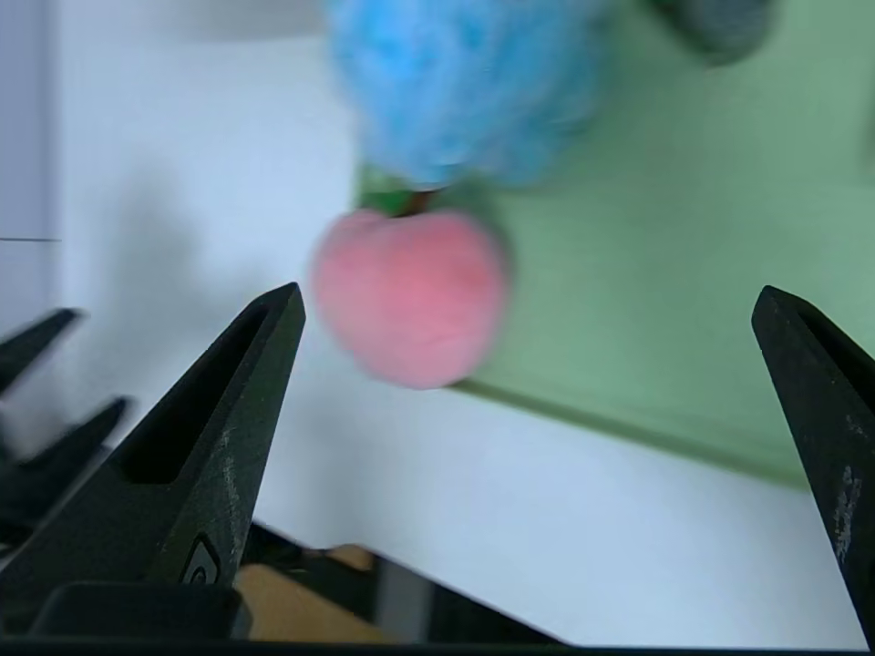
The peach has a width of 10.5 centimetres.
